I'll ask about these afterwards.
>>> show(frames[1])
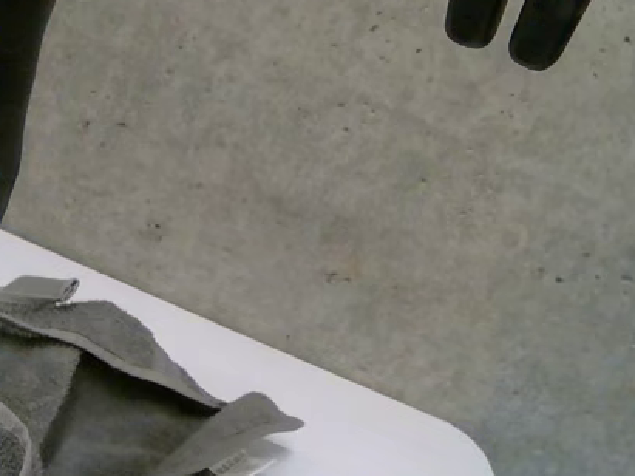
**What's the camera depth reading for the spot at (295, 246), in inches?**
about 26.7 in

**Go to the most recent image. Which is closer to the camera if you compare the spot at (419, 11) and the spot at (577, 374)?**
the spot at (419, 11)

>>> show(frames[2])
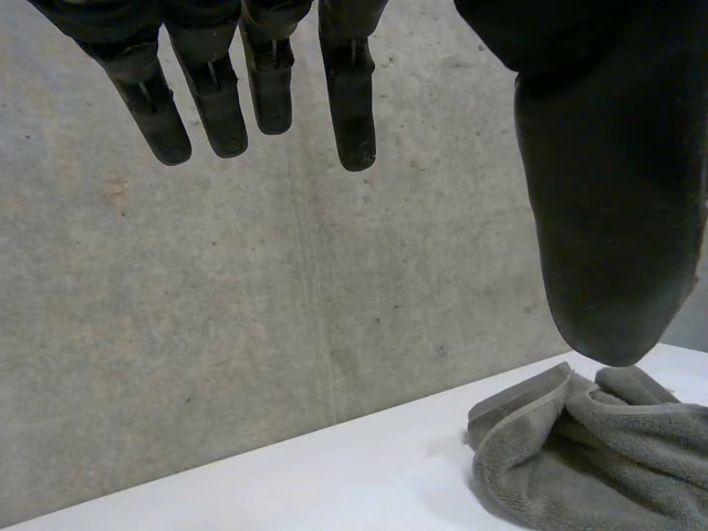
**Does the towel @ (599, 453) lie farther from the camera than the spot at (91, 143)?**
no

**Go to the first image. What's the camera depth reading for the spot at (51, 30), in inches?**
about 24.2 in

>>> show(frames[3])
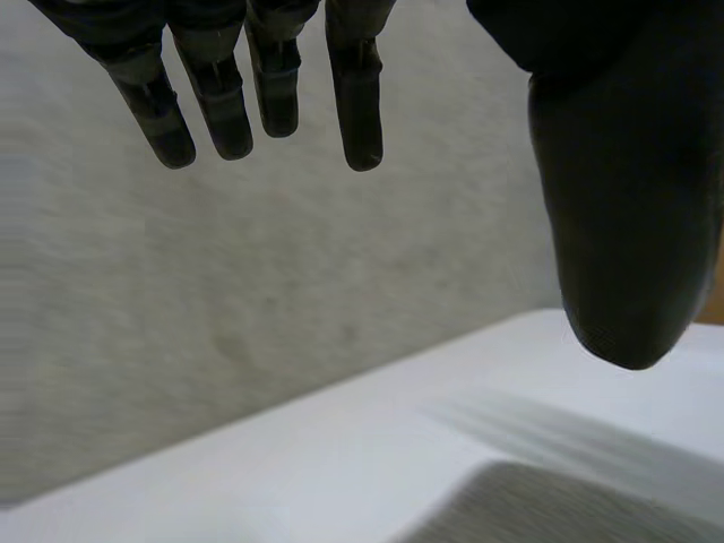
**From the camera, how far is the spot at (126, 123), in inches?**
about 20.6 in

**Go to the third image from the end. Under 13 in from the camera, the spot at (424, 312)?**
no

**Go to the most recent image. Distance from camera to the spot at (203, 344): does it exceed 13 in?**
yes

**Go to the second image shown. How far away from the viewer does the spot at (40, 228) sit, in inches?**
about 21.6 in

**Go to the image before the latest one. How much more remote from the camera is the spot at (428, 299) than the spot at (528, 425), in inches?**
about 11.6 in

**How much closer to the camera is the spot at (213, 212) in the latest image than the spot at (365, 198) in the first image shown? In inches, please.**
3.6 in

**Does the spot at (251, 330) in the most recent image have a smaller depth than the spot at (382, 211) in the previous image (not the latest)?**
yes

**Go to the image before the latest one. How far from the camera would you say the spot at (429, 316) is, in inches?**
about 29.7 in

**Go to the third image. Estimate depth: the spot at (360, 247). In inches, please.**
about 25.8 in

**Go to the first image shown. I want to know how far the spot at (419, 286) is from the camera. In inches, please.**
about 27.2 in

